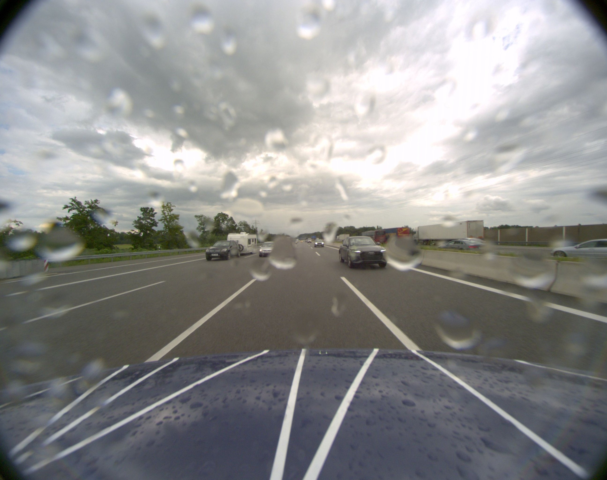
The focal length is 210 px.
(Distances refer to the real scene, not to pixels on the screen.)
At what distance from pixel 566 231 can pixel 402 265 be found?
3674 cm

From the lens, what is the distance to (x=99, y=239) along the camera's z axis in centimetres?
2893

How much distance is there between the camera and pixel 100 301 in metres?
6.41

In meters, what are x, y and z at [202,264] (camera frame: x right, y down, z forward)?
(-7.80, 1.66, 16.26)

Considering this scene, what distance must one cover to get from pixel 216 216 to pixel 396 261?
2796 inches

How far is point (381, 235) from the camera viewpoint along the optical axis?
4766cm

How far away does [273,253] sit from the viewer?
20492 mm

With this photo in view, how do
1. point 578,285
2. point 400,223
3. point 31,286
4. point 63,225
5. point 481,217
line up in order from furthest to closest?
point 400,223 → point 481,217 → point 63,225 → point 31,286 → point 578,285

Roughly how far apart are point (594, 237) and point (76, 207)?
6526cm

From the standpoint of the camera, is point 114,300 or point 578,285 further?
point 114,300

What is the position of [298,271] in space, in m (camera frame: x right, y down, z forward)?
(-0.34, 1.52, 11.24)

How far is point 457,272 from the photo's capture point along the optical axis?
344 inches

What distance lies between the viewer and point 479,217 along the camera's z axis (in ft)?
103

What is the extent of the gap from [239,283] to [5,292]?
29.1 ft

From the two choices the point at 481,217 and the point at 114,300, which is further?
the point at 481,217

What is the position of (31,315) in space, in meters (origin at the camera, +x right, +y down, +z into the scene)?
(-6.85, 1.83, 5.35)

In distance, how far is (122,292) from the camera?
7.53 meters

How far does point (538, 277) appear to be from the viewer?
5.79 meters

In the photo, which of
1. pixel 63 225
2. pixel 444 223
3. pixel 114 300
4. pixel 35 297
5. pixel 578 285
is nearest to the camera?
pixel 578 285

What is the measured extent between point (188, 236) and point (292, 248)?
23.6 metres

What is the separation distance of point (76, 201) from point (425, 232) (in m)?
55.9

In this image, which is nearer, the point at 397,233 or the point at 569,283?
the point at 569,283

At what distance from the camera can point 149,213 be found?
3511 cm
